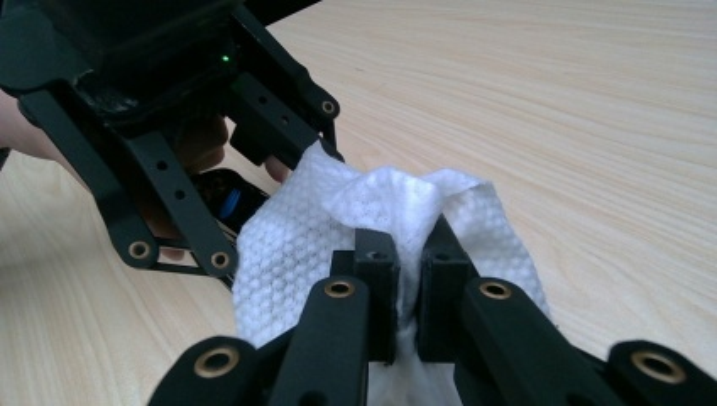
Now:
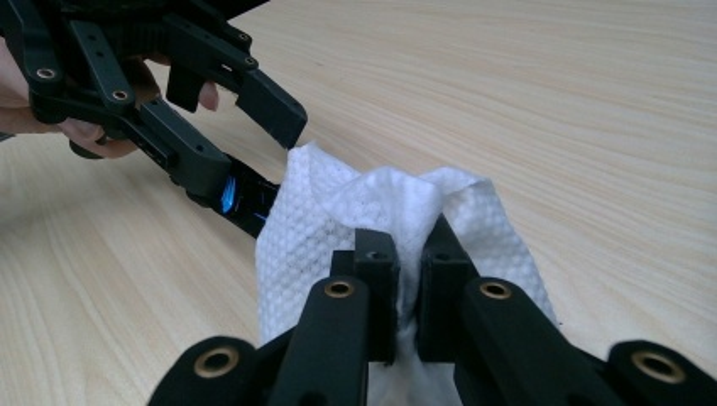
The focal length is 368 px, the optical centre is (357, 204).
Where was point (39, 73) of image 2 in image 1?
moved
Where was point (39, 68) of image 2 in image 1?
moved
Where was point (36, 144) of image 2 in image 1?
hidden
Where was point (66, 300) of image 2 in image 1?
[118, 299]
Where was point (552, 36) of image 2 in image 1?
[603, 40]
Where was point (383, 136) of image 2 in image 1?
[430, 141]
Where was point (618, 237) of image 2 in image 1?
[699, 249]
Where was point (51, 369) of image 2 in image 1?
[106, 368]
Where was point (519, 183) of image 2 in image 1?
[581, 190]
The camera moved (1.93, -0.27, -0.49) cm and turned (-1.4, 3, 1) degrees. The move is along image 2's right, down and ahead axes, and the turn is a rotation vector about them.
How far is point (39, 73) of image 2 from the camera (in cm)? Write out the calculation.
Same point in image 1: it moved, so can't triangulate
Estimated depth ≈ 13.2 cm
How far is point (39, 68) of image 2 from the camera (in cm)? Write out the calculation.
Same point in image 1: it moved, so can't triangulate
Estimated depth ≈ 13.2 cm
